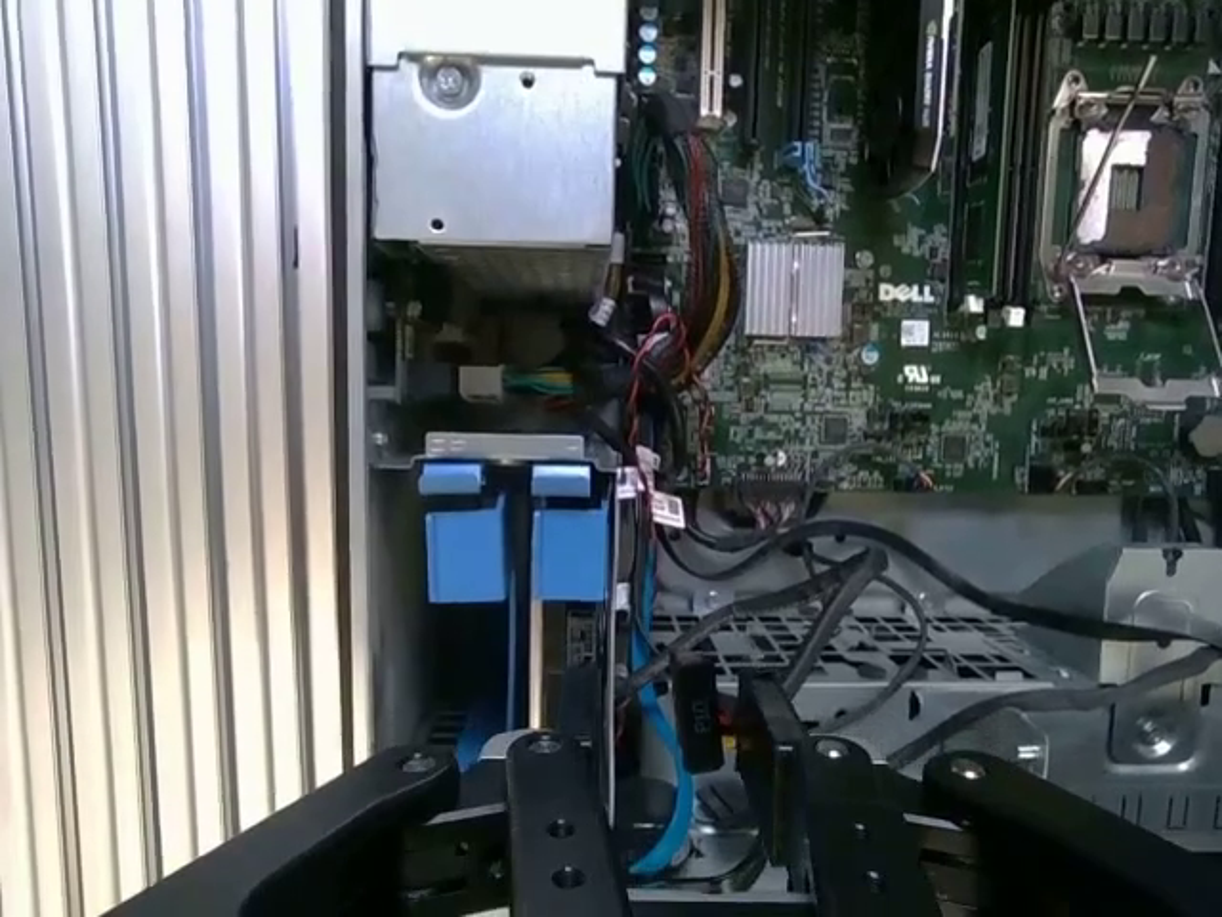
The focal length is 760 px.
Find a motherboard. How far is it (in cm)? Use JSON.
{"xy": [860, 363], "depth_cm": 34.6}
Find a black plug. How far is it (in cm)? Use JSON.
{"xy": [695, 717], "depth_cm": 16.3}
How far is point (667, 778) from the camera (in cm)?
26.3
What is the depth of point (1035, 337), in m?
0.352
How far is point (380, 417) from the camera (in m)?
0.210
